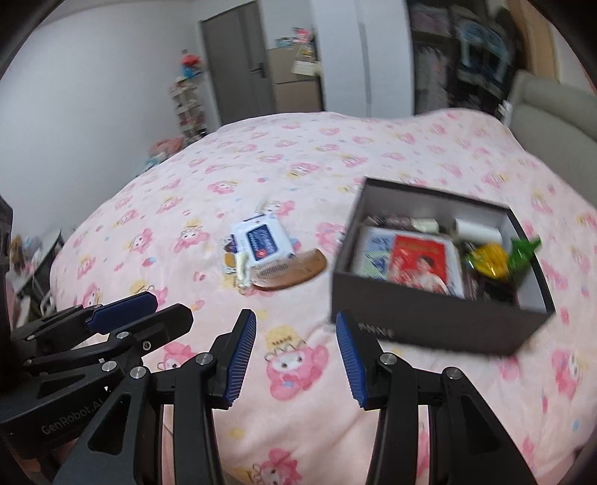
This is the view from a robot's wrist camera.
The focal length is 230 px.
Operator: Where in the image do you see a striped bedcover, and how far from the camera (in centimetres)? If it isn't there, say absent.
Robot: absent
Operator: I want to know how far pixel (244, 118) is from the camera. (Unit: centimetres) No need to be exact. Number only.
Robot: 252
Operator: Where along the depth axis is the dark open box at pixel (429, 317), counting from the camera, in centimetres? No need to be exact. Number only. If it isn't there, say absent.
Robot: 21
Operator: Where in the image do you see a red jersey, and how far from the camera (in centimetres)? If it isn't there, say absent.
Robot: absent
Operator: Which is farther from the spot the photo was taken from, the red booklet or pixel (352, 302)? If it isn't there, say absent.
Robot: red booklet
